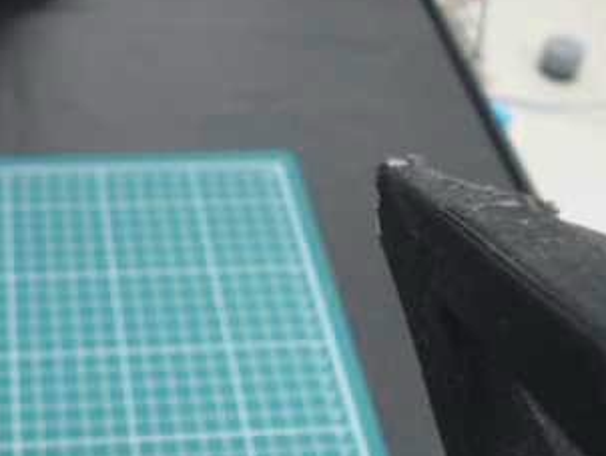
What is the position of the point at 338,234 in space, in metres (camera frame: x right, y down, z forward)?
(0.018, 0.003, 0.670)

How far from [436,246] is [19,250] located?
504 mm

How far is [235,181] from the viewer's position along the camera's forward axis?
68.7 centimetres

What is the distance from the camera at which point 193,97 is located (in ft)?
2.42

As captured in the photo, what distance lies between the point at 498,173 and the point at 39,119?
25.9 centimetres

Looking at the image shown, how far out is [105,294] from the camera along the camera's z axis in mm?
609

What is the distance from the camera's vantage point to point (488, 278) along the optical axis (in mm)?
127

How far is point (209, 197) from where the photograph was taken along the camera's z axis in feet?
2.21

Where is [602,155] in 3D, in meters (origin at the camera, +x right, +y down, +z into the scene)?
(0.468, -0.114, 2.050)

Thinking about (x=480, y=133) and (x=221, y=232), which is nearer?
(x=221, y=232)

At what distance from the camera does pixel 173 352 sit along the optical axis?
589mm

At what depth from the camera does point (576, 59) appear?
86.35 inches

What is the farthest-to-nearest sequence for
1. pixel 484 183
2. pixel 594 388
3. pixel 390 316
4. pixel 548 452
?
pixel 484 183, pixel 390 316, pixel 548 452, pixel 594 388

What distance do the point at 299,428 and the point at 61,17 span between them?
1.098ft

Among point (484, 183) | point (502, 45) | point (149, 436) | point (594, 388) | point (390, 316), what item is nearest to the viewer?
point (594, 388)

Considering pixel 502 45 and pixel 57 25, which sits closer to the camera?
pixel 57 25

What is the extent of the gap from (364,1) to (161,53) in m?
0.15

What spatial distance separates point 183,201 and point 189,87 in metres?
0.10

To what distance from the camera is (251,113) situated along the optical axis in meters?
0.73

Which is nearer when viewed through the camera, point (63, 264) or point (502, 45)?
point (63, 264)

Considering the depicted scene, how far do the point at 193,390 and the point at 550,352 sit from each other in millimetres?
471

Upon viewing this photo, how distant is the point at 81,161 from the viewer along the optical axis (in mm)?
679

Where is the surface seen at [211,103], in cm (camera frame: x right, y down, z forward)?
(-5.2, -7.2, 73.4)
